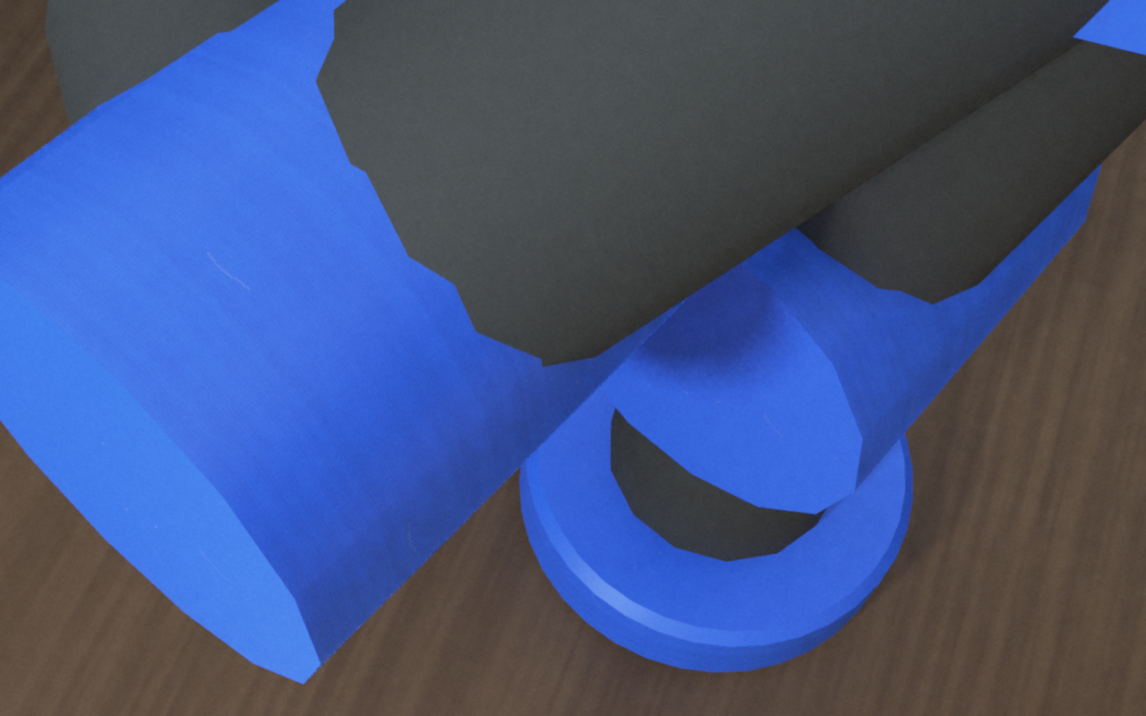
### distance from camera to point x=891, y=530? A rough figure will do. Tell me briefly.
Estimated at 56 cm.

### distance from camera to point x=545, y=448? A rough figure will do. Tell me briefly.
Estimated at 56 cm.

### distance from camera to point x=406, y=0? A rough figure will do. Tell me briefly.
Estimated at 27 cm.

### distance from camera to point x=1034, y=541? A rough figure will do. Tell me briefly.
Estimated at 60 cm.

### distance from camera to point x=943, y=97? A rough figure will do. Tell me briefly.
Estimated at 26 cm.

